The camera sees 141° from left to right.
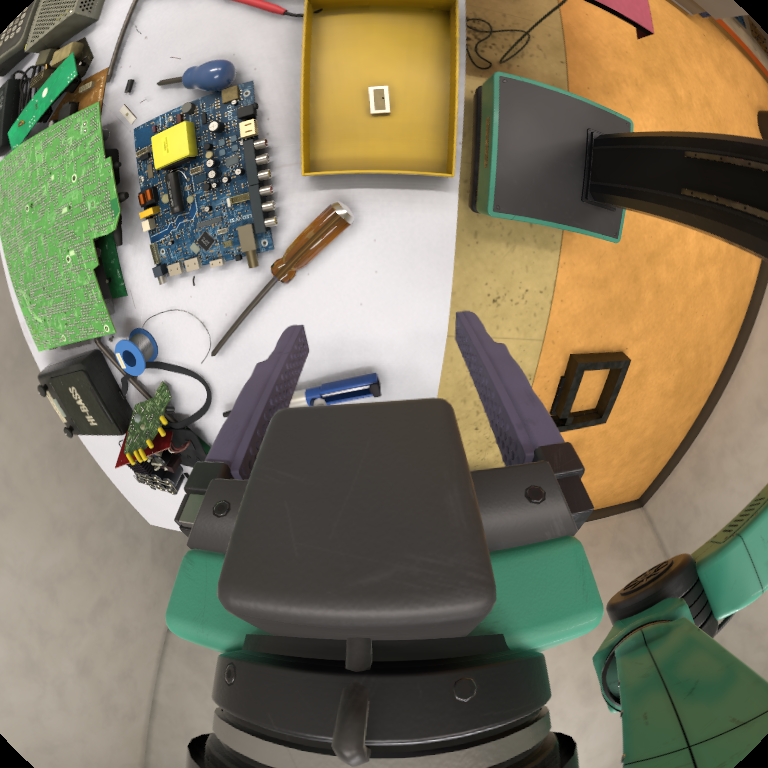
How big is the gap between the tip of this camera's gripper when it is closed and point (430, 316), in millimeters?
124

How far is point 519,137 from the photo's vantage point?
53.2 cm

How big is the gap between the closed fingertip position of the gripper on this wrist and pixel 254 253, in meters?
0.145

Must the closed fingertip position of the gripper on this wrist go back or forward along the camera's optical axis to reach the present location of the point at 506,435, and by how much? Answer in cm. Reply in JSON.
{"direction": "back", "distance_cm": 7.2}

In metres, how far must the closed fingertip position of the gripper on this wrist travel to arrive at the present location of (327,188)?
0.140

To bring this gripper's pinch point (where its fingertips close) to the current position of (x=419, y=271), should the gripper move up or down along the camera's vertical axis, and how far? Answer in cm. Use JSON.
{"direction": "up", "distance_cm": 6.7}

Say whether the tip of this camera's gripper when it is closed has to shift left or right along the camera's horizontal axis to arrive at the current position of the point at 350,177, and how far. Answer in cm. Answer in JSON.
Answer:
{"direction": "left", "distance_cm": 2.4}

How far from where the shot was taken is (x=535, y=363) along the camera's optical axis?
3.891ft

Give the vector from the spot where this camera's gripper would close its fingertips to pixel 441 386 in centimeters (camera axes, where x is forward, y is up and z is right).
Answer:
(108.2, -3.9, 23.4)

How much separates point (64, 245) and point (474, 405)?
1.360 metres

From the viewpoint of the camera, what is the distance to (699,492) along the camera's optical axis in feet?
4.326

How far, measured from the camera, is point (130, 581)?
3.385ft

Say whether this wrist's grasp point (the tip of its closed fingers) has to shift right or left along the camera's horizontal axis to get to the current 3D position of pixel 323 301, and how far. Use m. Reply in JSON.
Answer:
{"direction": "left", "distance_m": 0.052}

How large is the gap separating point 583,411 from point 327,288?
1.511m

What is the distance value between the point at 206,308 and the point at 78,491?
141.0 cm

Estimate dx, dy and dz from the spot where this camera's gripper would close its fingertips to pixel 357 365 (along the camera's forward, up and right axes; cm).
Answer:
(14.1, -1.0, -2.4)

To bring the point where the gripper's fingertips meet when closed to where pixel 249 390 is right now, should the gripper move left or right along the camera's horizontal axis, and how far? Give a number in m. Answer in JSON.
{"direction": "left", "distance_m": 0.050}

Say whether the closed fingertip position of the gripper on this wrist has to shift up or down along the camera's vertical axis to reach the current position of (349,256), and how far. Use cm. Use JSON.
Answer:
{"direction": "up", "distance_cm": 7.8}

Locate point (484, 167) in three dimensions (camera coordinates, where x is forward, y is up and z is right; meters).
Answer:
(0.624, 0.540, 0.251)

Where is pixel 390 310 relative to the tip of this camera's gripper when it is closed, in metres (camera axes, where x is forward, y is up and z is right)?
(0.108, 0.037, 0.008)
